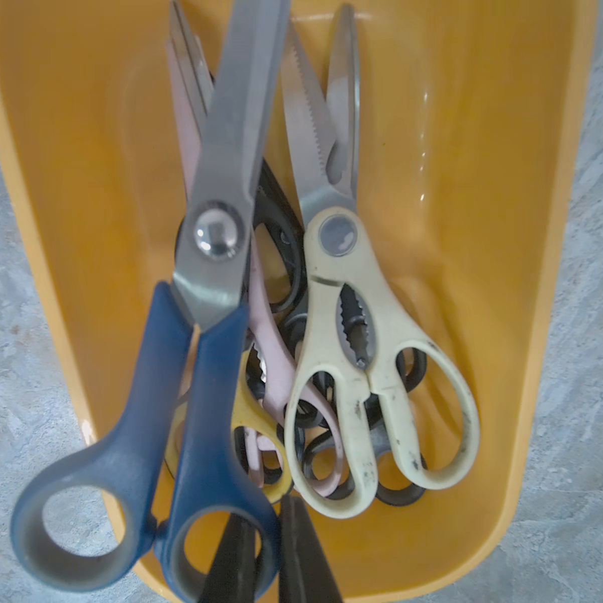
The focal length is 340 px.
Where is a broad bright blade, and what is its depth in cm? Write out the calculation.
Position in the image: (312, 134)
Edge pixels: (286, 130), (331, 119)
Apparent size = √((331 − 286)² + (130 − 119)²) = 46 px
Actual size ≈ 1.9 cm
Depth = focal length × actual size ÷ apparent size = 340 × 1.9 ÷ 46 = 14.0 cm
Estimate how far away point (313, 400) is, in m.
0.15
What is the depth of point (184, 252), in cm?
9.4
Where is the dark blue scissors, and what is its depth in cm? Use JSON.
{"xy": [105, 463], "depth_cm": 9.7}
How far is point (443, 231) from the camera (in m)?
0.16
